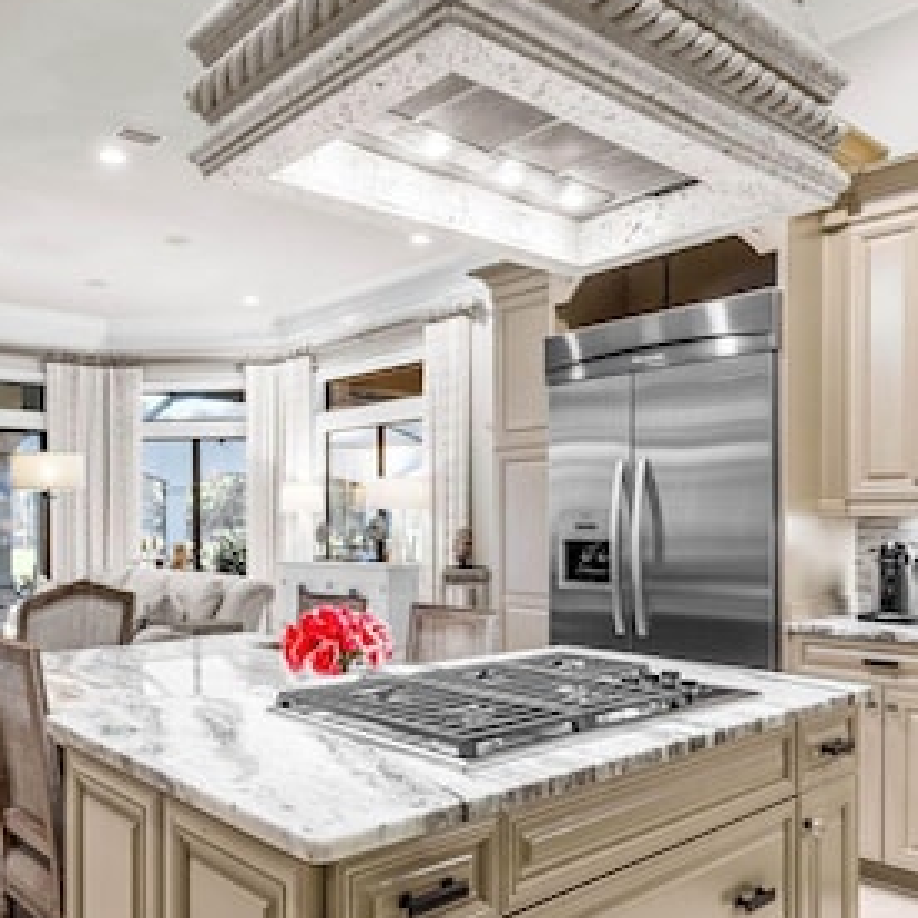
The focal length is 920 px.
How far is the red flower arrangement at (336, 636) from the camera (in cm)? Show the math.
Edge pixels: (280, 650), (388, 628)
True span: about 26.2 cm
Span in the image = sqrt((388 - 280)^2 + (650 - 628)^2) = 110 px
Depth = focal length * true span / span in the image = 920 * 26.2 / 110 = 219.1 cm
